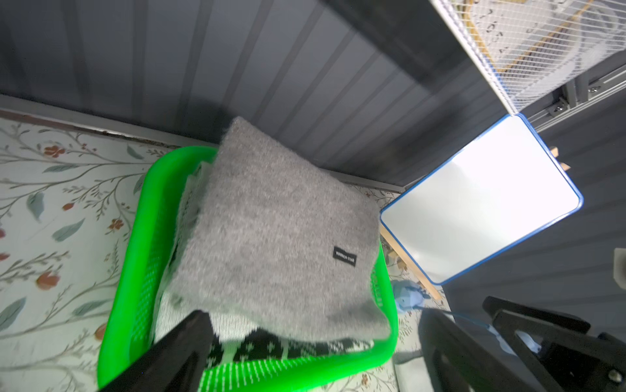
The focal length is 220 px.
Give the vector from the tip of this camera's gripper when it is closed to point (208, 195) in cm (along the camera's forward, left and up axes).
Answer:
(12.1, 10.3, 5.1)

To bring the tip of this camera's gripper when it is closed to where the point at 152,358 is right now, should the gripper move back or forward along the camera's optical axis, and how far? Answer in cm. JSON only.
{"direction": "back", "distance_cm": 2.8}

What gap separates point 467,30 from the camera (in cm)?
18.4

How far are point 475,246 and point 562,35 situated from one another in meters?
0.331

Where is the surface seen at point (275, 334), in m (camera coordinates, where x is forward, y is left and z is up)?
(0.263, 0.044, -0.155)

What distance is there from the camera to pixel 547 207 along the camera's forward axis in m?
0.394

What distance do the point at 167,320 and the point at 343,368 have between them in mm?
207

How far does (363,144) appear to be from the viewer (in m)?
0.537

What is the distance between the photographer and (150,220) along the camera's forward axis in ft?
0.713

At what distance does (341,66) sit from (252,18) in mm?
141

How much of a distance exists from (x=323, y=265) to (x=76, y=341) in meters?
0.269

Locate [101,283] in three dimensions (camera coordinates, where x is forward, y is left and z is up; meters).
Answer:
(0.247, 0.238, -0.092)

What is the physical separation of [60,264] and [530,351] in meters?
0.445

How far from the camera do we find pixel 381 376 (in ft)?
1.357

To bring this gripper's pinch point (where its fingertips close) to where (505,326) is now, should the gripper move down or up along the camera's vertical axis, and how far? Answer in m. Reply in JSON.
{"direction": "down", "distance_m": 0.049}

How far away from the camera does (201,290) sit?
8.08 inches

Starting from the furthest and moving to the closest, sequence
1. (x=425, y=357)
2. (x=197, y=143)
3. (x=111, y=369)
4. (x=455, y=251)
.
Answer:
(x=455, y=251)
(x=197, y=143)
(x=111, y=369)
(x=425, y=357)

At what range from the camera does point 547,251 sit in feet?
1.787

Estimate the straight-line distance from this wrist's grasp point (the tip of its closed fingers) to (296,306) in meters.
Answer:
0.185

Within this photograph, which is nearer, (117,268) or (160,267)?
(160,267)

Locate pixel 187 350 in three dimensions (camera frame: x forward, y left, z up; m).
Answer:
(0.080, 0.046, -0.053)

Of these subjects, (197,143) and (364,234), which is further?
(197,143)

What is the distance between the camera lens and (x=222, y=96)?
0.345 m

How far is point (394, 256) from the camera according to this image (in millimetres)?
491

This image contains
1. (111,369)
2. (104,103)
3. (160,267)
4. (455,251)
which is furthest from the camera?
(455,251)

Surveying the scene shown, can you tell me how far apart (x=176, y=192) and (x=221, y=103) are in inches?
6.48

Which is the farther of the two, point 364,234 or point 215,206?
point 364,234
